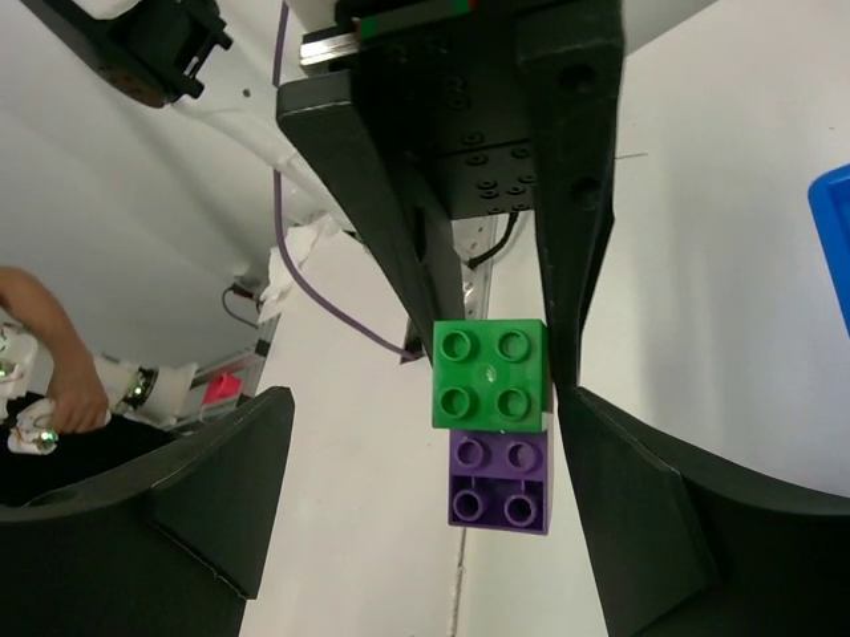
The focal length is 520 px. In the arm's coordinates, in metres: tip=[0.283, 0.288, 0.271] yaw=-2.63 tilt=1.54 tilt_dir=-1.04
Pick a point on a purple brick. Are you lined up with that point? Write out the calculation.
Purple brick: pixel (500, 481)
Spot straight below the gripper: (442, 410)
Error right in the image ~ -0.002 m
Error up in the image ~ -0.012 m
Image right, in the arm's axes = (cos(yaw), sin(yaw)) = (cos(-2.63), sin(-2.63)) = (-0.872, -0.490)
Image up, in the arm's axes = (-sin(yaw), cos(yaw)) = (0.490, -0.872)
Move = error right * image right + error up * image up = -0.002 * (-0.872, -0.490) + (-0.012) * (0.490, -0.872) = (-0.004, 0.011) m
Goal = tip + move = (0.283, 0.288) + (-0.004, 0.011) = (0.279, 0.299) m
Length of the move = sqrt((-0.004)**2 + 0.011**2) = 0.012 m
Lined up (within 0.02 m)? 0.012 < 0.02, so yes
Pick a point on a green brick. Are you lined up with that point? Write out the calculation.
Green brick: pixel (492, 364)
Spot straight below the gripper: (442, 410)
Error right in the image ~ 0.018 m
Error up in the image ~ 0.008 m
Image right, in the arm's axes = (cos(yaw), sin(yaw)) = (cos(-2.63), sin(-2.63)) = (-0.872, -0.490)
Image up, in the arm's axes = (-sin(yaw), cos(yaw)) = (0.490, -0.872)
Move = error right * image right + error up * image up = 0.018 * (-0.872, -0.490) + 0.008 * (0.490, -0.872) = (-0.012, -0.016) m
Goal = tip + move = (0.283, 0.288) + (-0.012, -0.016) = (0.271, 0.272) m
Length of the move = sqrt((-0.012)**2 + (-0.016)**2) = 0.02000 m
Lined up (within 0.02 m)? 0.02000 >= 0.02, so no
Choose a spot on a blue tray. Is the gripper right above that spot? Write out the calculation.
Blue tray: pixel (828, 189)
Spot straight below the gripper: (442, 410)
Error right in the image ~ 0.138 m
Error up in the image ~ 0.169 m
Image right, in the arm's axes = (cos(yaw), sin(yaw)) = (cos(-2.63), sin(-2.63)) = (-0.872, -0.490)
Image up, in the arm's axes = (-sin(yaw), cos(yaw)) = (0.490, -0.872)
Move = error right * image right + error up * image up = 0.138 * (-0.872, -0.490) + 0.169 * (0.490, -0.872) = (-0.038, -0.215) m
Goal = tip + move = (0.283, 0.288) + (-0.038, -0.215) = (0.245, 0.073) m
Length of the move = sqrt((-0.038)**2 + (-0.215)**2) = 0.218 m
Lined up (within 0.02 m)? 0.218 >= 0.02, so no
